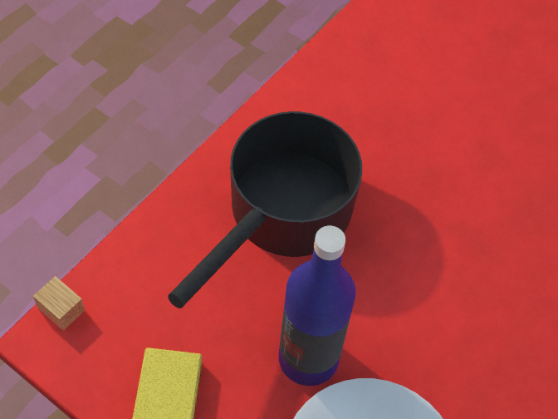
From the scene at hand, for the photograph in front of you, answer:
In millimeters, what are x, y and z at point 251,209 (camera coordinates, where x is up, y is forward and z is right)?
(-1, 1237, -35)

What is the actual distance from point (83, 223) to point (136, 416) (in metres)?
1.201

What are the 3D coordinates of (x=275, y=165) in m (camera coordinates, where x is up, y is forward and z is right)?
(0.061, 1.375, -0.005)

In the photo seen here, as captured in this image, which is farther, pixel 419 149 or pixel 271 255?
pixel 419 149

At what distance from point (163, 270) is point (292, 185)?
0.214 meters

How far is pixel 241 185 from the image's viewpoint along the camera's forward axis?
4.448 ft

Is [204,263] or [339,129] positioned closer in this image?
[204,263]

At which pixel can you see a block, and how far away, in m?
[59,303], 1.221 m

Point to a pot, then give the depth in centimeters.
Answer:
(284,184), 136.0 centimeters

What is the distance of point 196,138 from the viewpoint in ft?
8.009

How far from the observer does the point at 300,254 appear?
1.303 m

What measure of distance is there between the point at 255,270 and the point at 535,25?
61.1 cm

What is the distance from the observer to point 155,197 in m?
1.345

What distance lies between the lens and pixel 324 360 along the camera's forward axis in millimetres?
1150

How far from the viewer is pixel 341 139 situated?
4.304 feet

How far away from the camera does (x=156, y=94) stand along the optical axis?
250.5 centimetres

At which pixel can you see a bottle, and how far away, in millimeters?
(316, 312), 1048 millimeters

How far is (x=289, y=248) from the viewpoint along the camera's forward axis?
4.225ft

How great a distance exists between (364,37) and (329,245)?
2.019ft

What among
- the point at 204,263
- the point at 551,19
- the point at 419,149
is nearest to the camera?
the point at 204,263
